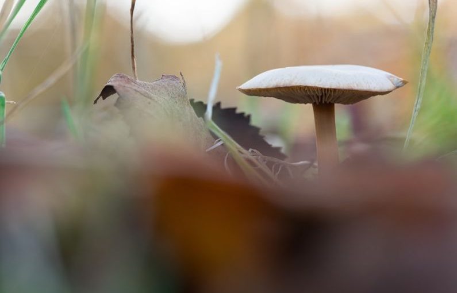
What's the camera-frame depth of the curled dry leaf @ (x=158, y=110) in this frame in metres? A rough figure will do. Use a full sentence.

The distance from the camera to the curled dry leaf @ (x=158, y=110) comes out to 0.18 meters.

